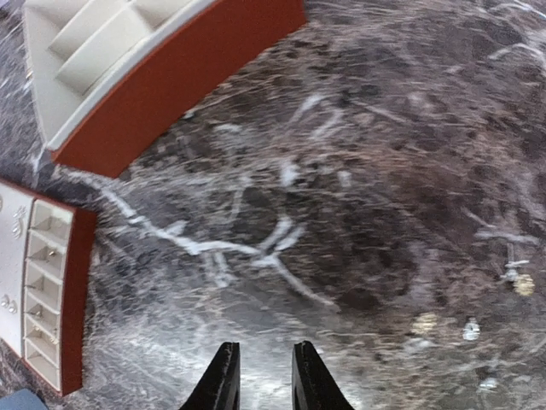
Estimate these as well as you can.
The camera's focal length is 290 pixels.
What is the distance between the camera and the point at x=476, y=392? [inches] No need to be exact. approximately 5 in
What is the distance between the camera and the point at x=381, y=352? [inches] No need to be exact. approximately 5 in
What is the distance between the camera and the point at x=75, y=138? [inches] No need to be exact. approximately 5 in
What is the distance between the camera and the point at x=203, y=261? [inches] No need to be exact. approximately 7 in
What is the distance between the camera and the point at x=472, y=179? [inches] No need to be exact. approximately 5 in
What is the distance between the camera and the point at x=172, y=272? [inches] No need to be exact. approximately 7 in
Need depth of the point at x=244, y=255 from the camera. [inches] No need to be exact. approximately 6 in
